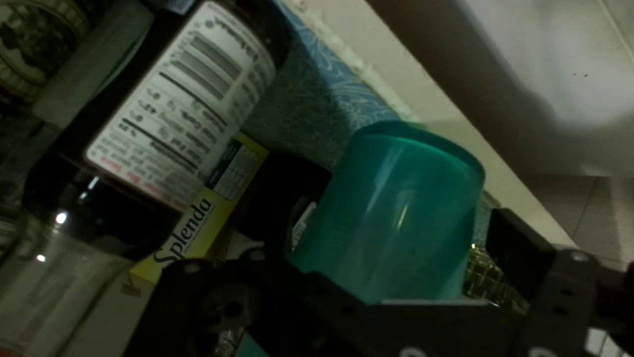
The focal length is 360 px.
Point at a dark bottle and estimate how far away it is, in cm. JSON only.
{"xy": [115, 181], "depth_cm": 10.3}
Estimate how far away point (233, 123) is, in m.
0.125
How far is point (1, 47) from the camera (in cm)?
10.8
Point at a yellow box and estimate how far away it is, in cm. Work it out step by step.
Pixel: (194, 233)
Endpoints: (152, 282), (259, 145)
Apparent size = √((259 - 152)² + (282 - 145)²) = 174 px
True size ≈ 15.3 cm
Depth = focal length × true size / apparent size = 360 × 15.3 / 174 = 31.7 cm
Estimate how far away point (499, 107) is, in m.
0.271
